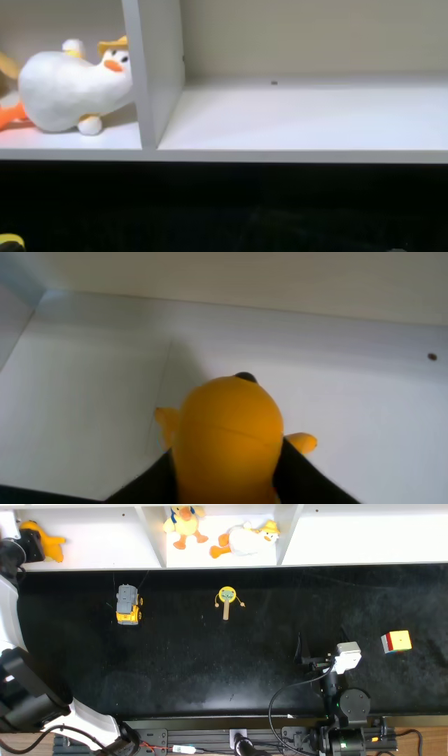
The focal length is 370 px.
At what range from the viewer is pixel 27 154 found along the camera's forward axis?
1.036 ft

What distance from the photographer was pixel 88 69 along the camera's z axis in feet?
1.09

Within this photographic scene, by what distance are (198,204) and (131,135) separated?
10.7 cm

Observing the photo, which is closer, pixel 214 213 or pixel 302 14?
pixel 214 213

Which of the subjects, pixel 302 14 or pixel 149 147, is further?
pixel 302 14

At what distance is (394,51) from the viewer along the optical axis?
0.44 meters

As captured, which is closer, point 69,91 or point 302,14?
point 69,91

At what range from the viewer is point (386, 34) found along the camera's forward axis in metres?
0.43

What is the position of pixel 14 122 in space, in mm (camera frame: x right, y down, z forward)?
(-212, -3, 361)

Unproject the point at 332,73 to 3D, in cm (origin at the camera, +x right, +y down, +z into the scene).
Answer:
(13.0, -6.4, 45.8)

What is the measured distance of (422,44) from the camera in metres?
0.44

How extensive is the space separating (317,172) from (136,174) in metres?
0.21

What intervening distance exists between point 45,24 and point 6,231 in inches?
9.44

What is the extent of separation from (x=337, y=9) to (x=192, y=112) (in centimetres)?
20.3

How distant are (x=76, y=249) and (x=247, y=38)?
29.6cm

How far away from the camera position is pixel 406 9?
1.385 feet

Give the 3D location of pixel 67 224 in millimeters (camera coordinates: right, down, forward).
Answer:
(-161, 101, 366)

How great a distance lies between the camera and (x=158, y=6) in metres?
0.33

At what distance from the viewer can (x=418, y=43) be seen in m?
0.44

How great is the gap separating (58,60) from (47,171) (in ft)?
0.62

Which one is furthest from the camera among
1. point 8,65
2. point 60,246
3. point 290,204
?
point 8,65

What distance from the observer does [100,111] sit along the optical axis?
33.7 cm

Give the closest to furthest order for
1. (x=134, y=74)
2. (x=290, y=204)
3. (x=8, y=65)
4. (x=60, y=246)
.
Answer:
(x=134, y=74) → (x=60, y=246) → (x=290, y=204) → (x=8, y=65)
